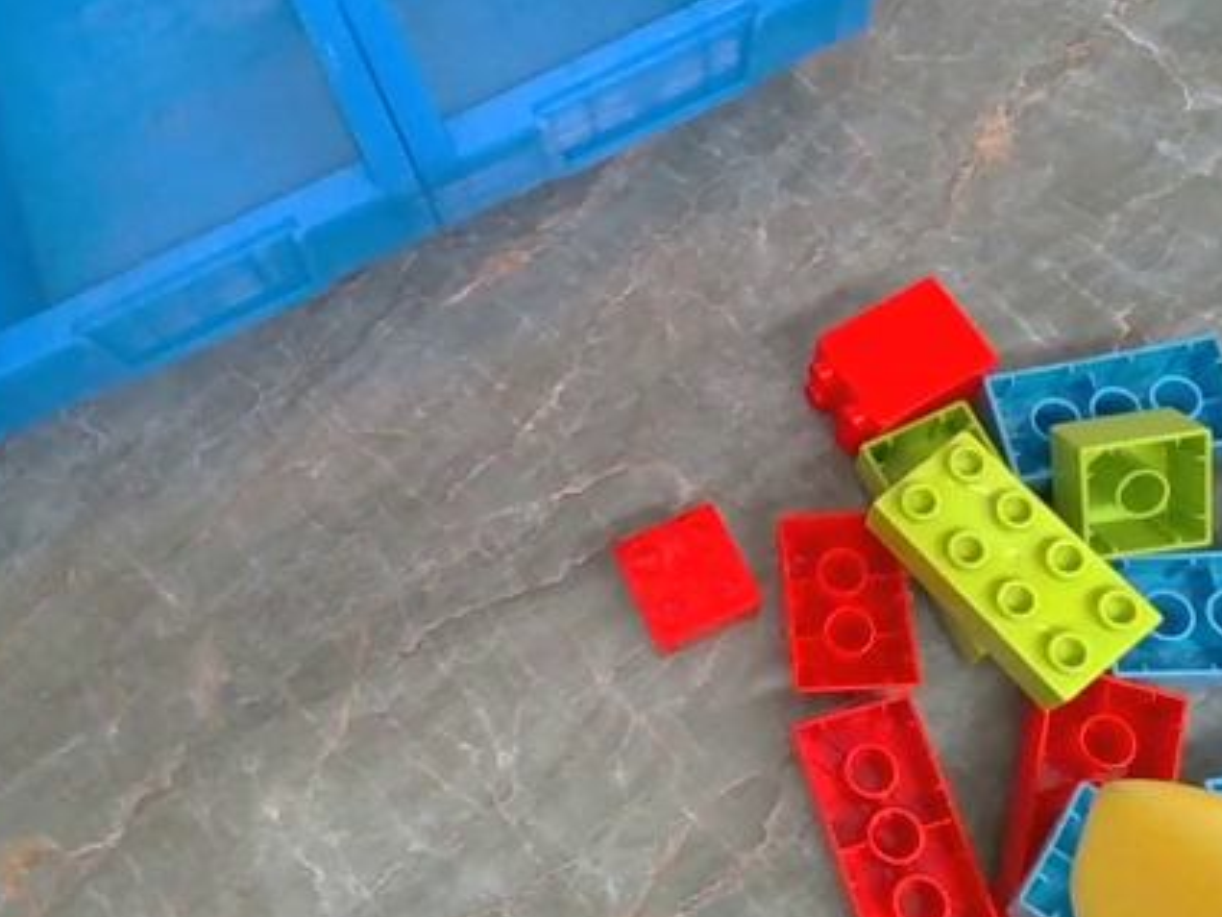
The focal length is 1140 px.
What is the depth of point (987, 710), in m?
0.305
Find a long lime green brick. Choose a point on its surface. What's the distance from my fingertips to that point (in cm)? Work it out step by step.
Where the fingertips would meet: pixel (513, 832), depth ~ 9.4 cm
Long lime green brick: pixel (989, 552), depth ~ 27.8 cm
Forward = object depth - fingertip depth = 27.8 - 9.4 = 18.4 cm
Right of the fingertips ~ 12.0 cm
Down from the fingertips ~ 0.0 cm
Total distance = sqrt(forward**2 + right**2 + down**2) = sqrt(18.4**2 + 12.0**2 + 0.0**2) = 22.0 cm
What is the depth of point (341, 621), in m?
0.347
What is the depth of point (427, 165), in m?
0.338
